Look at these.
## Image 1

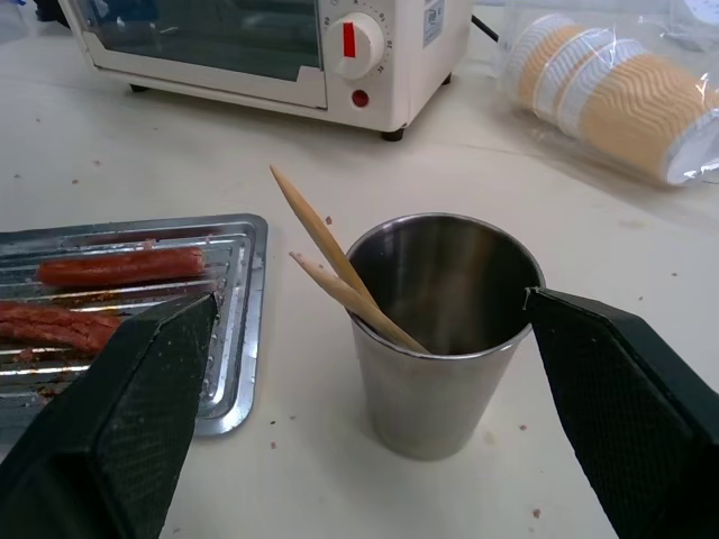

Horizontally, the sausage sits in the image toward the left.
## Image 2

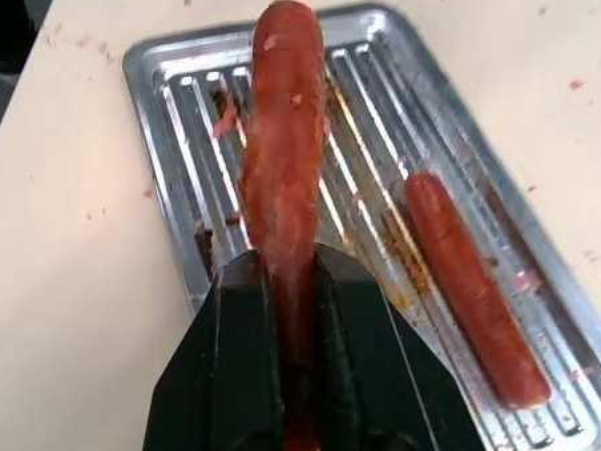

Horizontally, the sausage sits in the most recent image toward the right.
